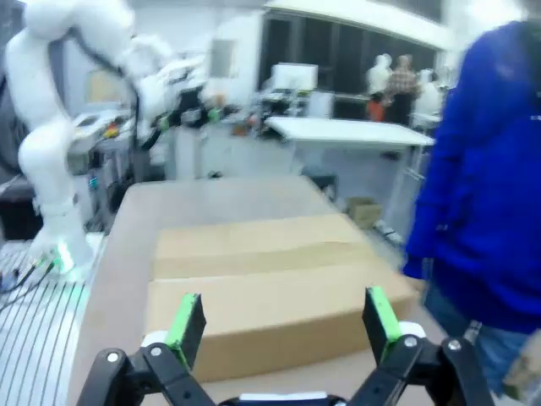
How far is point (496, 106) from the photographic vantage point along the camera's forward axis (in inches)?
15.42

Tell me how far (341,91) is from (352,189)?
10.739 feet

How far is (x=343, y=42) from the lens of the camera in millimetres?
5230

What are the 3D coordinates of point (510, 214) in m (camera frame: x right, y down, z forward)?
(0.409, 0.007, 0.411)

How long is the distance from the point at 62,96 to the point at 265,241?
5.46m

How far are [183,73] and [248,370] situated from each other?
0.62 meters

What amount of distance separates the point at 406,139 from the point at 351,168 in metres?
2.06

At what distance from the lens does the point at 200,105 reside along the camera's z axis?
60.7 cm

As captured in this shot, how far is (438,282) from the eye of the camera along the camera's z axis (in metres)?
0.62

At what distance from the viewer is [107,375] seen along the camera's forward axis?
0.08 m

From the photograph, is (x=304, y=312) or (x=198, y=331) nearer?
(x=198, y=331)

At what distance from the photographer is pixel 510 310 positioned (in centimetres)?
43.7

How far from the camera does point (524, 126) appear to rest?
35.8 centimetres

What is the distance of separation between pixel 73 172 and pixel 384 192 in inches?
121.66

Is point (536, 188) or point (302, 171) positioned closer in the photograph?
point (536, 188)

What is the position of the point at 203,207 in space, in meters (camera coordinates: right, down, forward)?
(-0.181, -0.008, 0.806)

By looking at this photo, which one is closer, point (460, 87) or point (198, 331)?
point (198, 331)

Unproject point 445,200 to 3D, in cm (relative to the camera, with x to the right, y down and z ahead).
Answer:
(34.6, -2.1, 54.2)

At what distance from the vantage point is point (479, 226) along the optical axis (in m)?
0.48

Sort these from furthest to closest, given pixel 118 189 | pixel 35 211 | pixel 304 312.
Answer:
pixel 118 189 > pixel 35 211 > pixel 304 312

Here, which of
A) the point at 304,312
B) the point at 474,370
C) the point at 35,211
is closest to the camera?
the point at 474,370

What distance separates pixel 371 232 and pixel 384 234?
11.5 centimetres

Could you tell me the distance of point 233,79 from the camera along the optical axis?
5.03m
